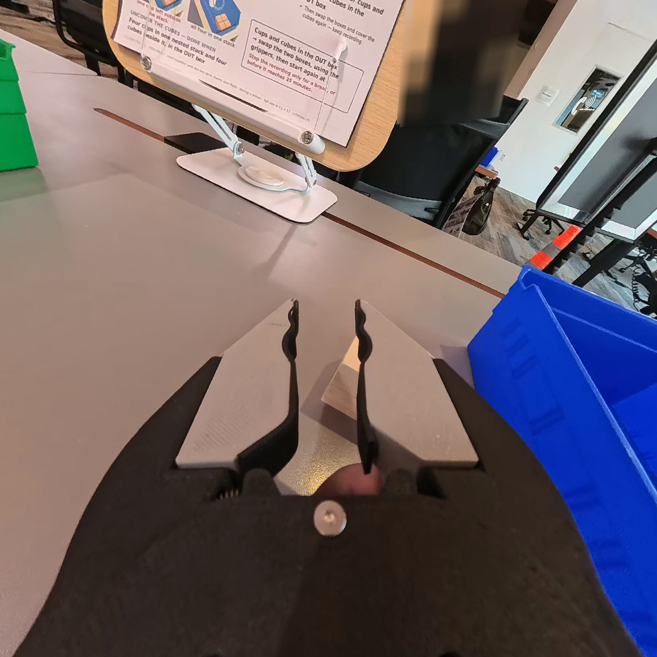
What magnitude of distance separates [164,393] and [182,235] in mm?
194

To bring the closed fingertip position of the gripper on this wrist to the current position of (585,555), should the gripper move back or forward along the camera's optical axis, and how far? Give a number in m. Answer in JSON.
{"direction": "back", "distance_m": 0.104}

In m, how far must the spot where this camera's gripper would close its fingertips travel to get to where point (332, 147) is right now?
0.24

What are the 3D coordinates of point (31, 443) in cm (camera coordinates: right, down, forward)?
(-15.6, 6.1, 14.5)

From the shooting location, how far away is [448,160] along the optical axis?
71.1cm

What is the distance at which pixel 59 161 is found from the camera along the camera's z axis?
1.067ft

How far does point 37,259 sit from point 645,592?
0.41 meters

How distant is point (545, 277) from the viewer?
0.831 feet

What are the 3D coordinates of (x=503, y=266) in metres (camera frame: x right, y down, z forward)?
(0.332, -0.118, 0.524)

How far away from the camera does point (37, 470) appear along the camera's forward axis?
13.8 cm

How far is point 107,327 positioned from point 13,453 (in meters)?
0.09

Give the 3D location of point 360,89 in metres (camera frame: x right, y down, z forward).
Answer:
(0.033, -0.247, 0.285)

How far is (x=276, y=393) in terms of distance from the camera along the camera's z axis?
80mm

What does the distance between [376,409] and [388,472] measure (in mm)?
17

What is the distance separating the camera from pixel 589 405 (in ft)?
0.49

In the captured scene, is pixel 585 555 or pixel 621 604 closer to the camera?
pixel 585 555

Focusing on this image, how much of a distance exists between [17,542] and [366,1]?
1.515 feet

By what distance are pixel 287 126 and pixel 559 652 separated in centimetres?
36.8

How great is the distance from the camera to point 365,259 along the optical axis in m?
0.39

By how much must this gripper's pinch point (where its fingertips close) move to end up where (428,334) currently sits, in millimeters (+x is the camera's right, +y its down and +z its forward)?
(113, 22, 159)

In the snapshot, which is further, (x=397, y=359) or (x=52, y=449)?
(x=52, y=449)

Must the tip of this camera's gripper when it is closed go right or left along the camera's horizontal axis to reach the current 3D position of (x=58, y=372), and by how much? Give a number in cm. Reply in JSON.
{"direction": "left", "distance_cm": 16.8}

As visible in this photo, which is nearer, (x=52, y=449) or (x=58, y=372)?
(x=52, y=449)

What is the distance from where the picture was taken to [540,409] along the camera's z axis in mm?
184

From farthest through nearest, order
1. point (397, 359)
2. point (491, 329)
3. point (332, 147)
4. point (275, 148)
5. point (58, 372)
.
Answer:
point (275, 148) → point (332, 147) → point (491, 329) → point (58, 372) → point (397, 359)

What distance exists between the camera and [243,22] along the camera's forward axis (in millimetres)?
282

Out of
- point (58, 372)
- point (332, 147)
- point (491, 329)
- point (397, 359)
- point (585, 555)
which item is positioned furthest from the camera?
point (332, 147)
